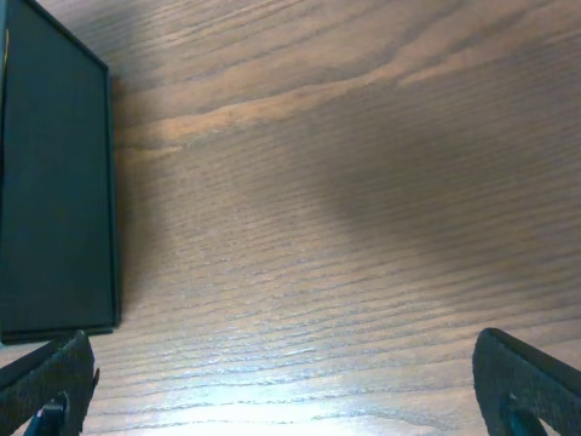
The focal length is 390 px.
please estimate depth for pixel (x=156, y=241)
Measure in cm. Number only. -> 23.8
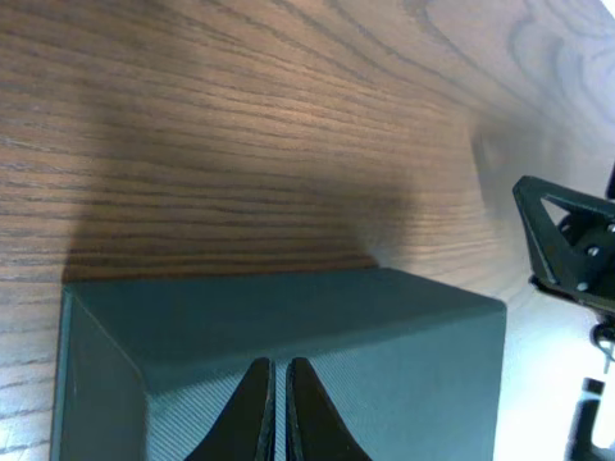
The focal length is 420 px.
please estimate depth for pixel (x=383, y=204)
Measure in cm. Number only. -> 27.9
